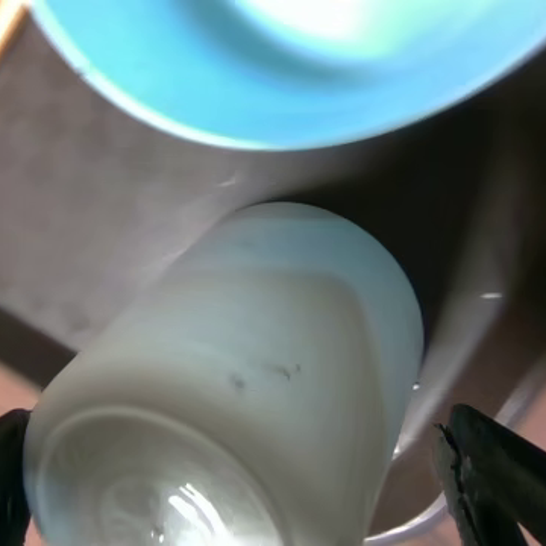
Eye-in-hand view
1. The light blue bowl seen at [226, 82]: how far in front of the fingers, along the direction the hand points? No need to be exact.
Roughly 6 cm ahead of the tips.
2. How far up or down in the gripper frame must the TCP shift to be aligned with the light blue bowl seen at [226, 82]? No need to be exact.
It's 6 cm up in the gripper's frame.
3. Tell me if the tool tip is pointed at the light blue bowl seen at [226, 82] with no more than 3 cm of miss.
No
